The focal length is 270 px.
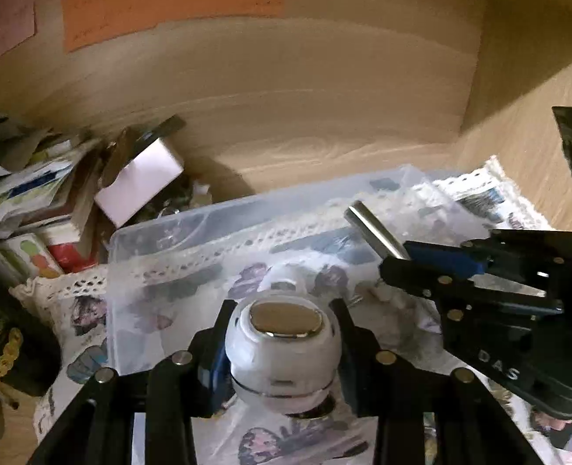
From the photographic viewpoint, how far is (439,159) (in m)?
0.398

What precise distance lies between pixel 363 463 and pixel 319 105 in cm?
32.6

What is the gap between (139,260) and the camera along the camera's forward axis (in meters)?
0.182

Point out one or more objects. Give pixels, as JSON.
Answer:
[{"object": "clear plastic bin", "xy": [162, 241]}]

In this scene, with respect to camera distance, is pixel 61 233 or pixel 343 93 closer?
pixel 61 233

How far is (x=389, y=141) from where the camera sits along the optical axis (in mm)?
342

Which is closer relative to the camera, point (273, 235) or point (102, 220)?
point (102, 220)

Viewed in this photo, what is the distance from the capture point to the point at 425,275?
0.131 meters

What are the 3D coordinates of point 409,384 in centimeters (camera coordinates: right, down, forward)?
(3.5, 4.3, 6.2)

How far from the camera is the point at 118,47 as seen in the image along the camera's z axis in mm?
158

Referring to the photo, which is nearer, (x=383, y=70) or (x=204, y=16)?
(x=204, y=16)

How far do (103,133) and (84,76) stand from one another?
64 millimetres

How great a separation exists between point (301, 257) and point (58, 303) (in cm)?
22.4

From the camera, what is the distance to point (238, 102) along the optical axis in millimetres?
242

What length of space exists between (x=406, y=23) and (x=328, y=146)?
0.193m

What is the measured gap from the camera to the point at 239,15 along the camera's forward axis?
182mm

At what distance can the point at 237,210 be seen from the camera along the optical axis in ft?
0.621

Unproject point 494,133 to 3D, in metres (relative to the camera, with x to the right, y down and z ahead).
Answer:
(0.322, -0.156, 0.301)
